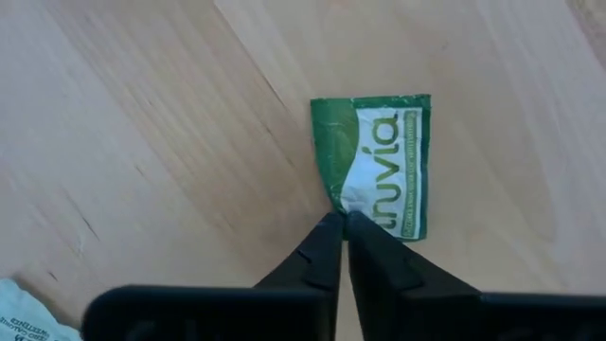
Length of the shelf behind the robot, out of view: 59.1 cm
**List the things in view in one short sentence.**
A green and white Truvia sachet, part of a pale printed packet and dark gripper fingers are seen over a wooden surface.

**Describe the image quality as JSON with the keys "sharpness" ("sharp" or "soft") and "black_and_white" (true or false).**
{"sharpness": "soft", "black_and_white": false}

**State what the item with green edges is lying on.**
A pale wooden surface

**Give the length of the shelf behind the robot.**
59.1 cm

**From where this photo was taken, how far away is the point at x=478, y=254? Reply in plain English.**
The point at x=478, y=254 lies at roughly 11 cm from the camera.

